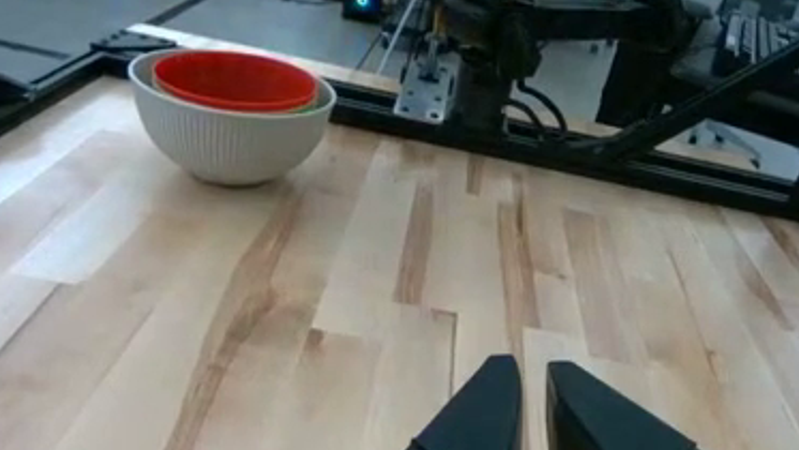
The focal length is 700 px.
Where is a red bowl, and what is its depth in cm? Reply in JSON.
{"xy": [236, 82], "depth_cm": 56.8}
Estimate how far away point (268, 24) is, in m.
3.750
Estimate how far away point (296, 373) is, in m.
0.378
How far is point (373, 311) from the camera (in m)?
0.439
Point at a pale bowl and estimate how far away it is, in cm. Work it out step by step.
Pixel: (236, 146)
Endpoints: (137, 109), (319, 139)
Apparent size = √((319 − 137)² + (139 − 109)²) = 184 px
Physical size ≈ 12.6 cm
Distance from the camera = focal length × physical size / apparent size = 700 × 12.6 / 184 = 47.9 cm
